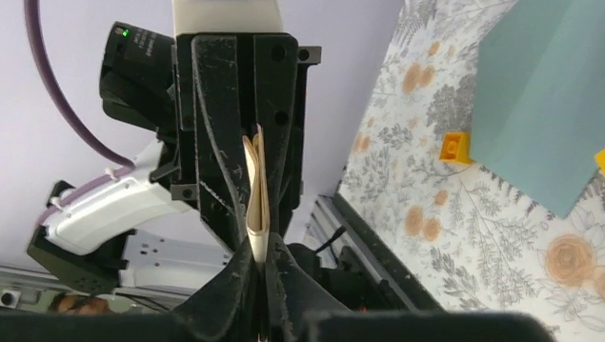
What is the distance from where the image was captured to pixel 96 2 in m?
0.690

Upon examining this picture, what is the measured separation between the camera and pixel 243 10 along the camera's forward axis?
0.715 ft

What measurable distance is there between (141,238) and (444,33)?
48.0 cm

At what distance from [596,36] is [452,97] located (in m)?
0.175

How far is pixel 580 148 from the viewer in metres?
0.348

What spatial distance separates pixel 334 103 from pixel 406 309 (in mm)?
455

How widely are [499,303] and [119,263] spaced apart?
1.340 ft

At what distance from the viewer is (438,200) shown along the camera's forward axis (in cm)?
50.3

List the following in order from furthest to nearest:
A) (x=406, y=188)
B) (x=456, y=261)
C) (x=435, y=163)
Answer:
(x=406, y=188), (x=435, y=163), (x=456, y=261)

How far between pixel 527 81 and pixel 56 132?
74.6cm

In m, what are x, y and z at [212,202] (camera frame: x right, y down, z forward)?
(-0.049, 0.017, 0.222)

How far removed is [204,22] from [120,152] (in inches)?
24.85

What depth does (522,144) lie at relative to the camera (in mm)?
403

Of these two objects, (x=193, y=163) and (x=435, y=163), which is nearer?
(x=193, y=163)

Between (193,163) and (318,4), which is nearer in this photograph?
(193,163)

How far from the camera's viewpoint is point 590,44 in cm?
36.4

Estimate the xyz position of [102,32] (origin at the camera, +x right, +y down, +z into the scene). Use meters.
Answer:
(-0.353, -0.244, 0.705)

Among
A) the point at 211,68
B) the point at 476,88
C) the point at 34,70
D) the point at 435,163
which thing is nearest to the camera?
the point at 211,68

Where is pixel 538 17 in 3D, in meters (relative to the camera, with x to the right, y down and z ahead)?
(0.228, -0.148, 0.425)

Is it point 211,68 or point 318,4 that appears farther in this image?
point 318,4

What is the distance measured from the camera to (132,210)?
1.270ft

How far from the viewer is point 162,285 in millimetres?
501

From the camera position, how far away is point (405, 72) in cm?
65.1
